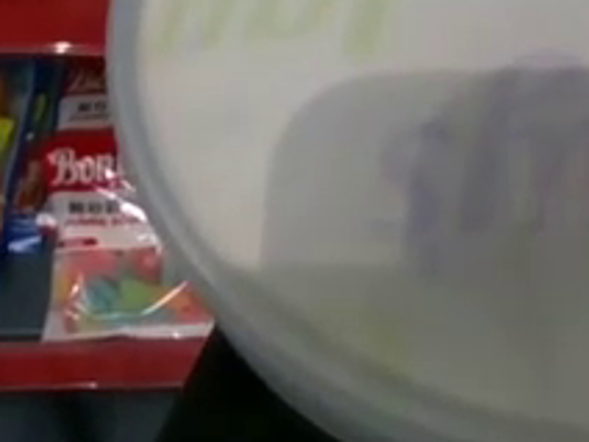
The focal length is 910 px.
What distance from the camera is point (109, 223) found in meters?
0.709

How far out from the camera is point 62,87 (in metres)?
0.784

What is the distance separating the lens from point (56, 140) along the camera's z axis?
743 mm

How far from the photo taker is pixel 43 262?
2.369 ft

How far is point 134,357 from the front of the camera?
2.334ft

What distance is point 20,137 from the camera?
2.452 feet
